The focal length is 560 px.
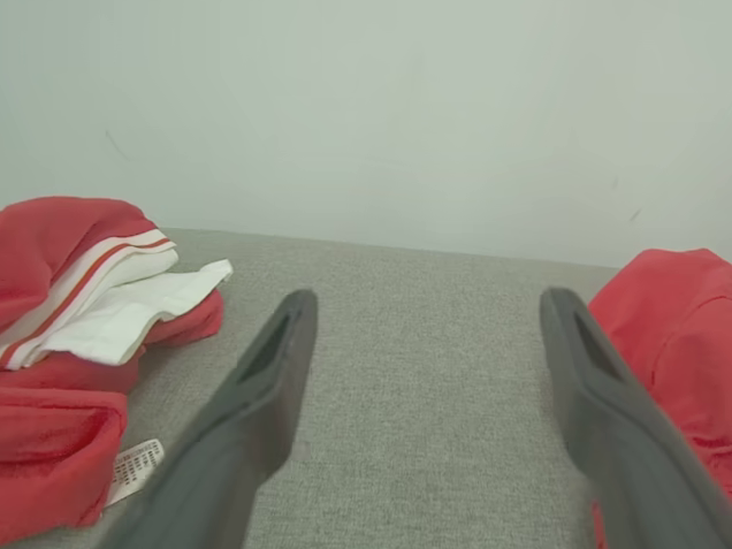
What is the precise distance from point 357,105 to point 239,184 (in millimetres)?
161

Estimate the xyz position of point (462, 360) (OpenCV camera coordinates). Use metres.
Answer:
(0.057, 0.051, 0.324)

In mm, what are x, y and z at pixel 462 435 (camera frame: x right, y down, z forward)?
(48, 79, 270)

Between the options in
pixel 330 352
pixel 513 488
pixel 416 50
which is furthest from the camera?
pixel 416 50

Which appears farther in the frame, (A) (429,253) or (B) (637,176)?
(B) (637,176)

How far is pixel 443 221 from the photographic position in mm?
649

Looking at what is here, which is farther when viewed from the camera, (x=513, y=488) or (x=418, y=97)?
(x=418, y=97)

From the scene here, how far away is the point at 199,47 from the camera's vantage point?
59.9 centimetres

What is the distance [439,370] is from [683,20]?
0.477 meters

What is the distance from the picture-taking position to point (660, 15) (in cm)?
54.2

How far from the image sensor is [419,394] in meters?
0.297

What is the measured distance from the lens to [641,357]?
25.8 centimetres

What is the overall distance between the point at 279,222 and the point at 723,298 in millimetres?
490

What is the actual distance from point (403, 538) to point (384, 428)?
59 mm

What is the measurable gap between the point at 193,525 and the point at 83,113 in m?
0.667

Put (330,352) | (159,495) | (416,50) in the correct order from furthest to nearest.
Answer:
(416,50) > (330,352) > (159,495)

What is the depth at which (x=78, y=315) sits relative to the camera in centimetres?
27.9

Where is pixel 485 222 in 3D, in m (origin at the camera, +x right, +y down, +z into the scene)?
(0.141, -0.060, 0.646)

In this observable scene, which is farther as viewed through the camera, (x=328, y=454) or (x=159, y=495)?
(x=328, y=454)

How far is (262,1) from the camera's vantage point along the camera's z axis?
57.6 centimetres

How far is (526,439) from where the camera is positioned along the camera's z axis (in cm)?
26.9

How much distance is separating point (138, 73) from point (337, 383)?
0.466 m

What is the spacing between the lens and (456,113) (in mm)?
600
